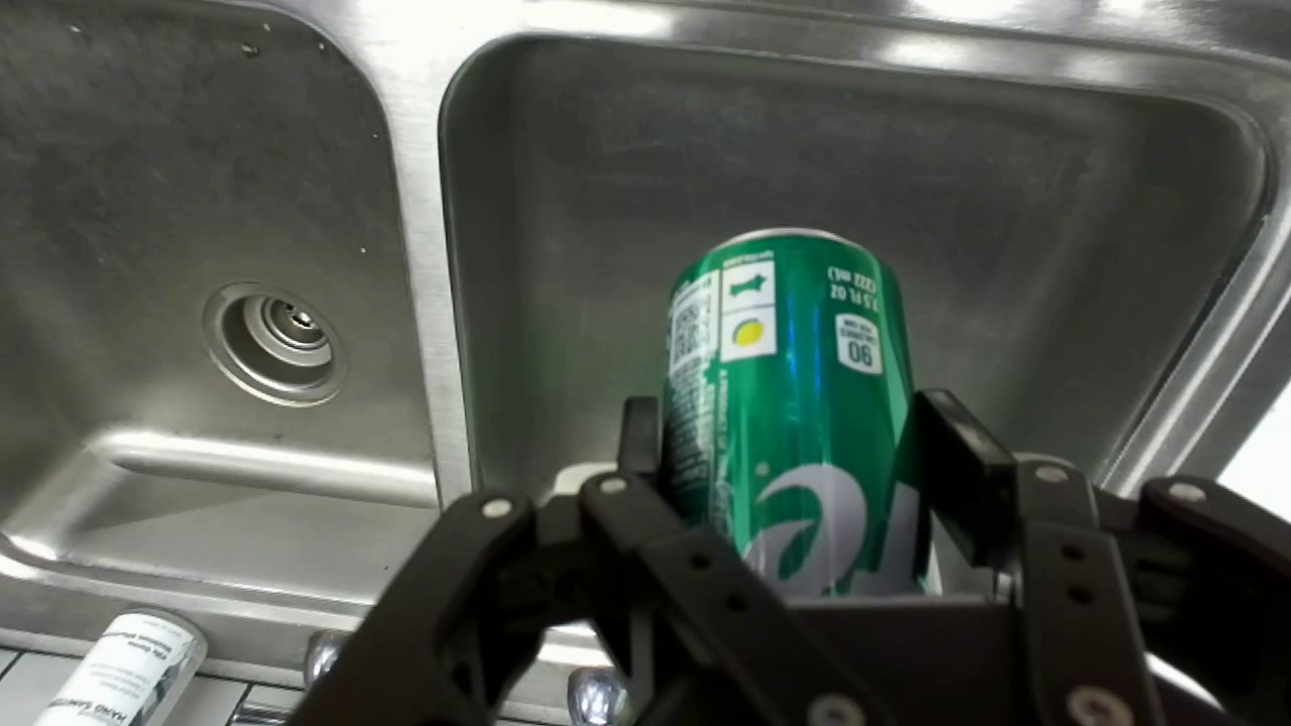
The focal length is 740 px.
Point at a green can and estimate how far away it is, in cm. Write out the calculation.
Pixel: (787, 391)
Opposite edges: (665, 417), (908, 408)
Size in pixels = √((908 - 665)² + (417 - 408)²) = 243 px
True size ≈ 4.9 cm
Depth = focal length · true size / size in pixels = 740 · 4.9 / 243 = 14.9 cm
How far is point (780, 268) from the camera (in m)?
0.155
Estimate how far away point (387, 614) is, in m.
0.093
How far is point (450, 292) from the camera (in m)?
0.376
